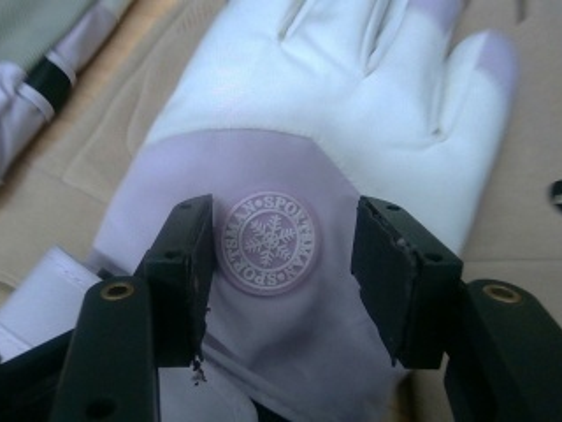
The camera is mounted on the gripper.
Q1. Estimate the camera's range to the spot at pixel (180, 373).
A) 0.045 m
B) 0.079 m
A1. B

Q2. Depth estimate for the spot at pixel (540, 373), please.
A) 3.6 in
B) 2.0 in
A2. B

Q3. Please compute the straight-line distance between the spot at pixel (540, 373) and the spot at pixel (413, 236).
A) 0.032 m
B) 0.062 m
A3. A

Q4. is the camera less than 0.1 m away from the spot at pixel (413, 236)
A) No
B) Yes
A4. B

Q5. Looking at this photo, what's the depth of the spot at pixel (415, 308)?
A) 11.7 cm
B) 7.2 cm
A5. B

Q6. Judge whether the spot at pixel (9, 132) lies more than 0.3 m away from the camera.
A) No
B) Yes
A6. A

